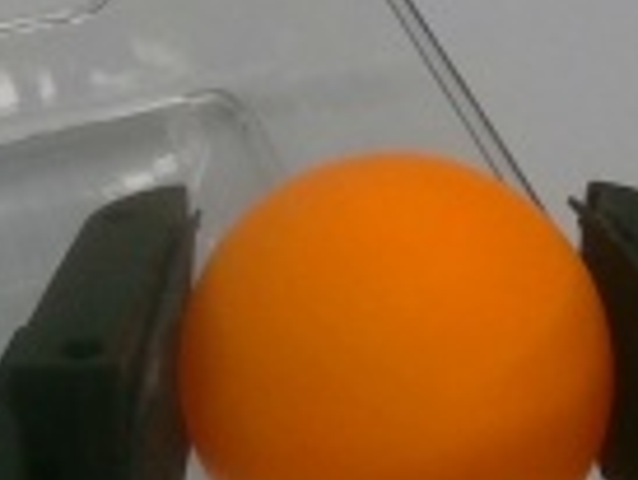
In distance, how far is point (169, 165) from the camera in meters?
0.244

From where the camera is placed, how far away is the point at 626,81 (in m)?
0.289

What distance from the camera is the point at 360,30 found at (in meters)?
0.280

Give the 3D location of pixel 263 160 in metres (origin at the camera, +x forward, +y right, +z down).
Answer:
(0.250, -0.014, -0.020)

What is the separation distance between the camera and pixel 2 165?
23.5 cm

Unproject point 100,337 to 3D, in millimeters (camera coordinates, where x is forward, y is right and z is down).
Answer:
(75, -16, 7)

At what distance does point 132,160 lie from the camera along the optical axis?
242 millimetres

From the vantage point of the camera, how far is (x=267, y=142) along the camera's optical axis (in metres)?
0.252

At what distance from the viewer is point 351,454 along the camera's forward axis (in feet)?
0.253

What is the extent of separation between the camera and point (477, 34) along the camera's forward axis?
0.288 m

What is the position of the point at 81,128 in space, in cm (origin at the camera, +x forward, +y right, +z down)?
(24.5, -5.8, -2.7)

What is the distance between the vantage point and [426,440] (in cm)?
7.6

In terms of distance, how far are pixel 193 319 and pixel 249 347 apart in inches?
0.42
